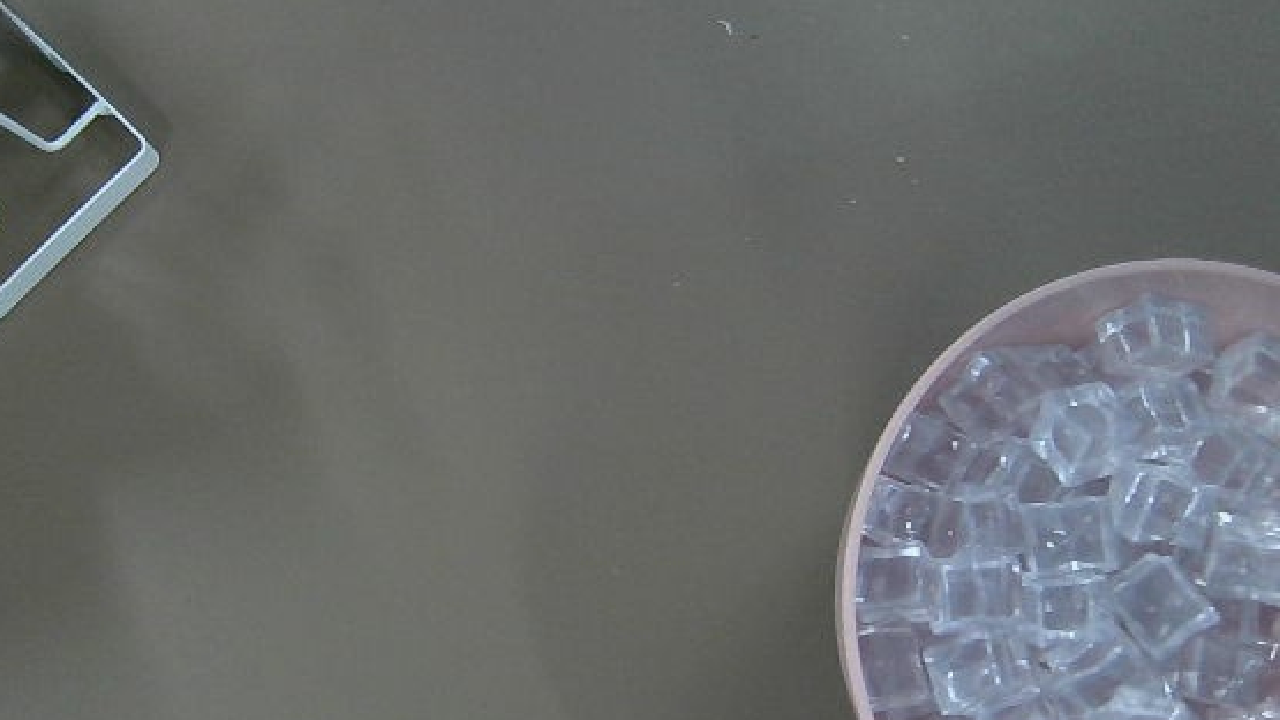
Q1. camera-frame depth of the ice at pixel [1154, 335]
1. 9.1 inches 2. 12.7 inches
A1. 2

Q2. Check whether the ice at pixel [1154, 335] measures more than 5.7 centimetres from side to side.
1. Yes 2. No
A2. 2

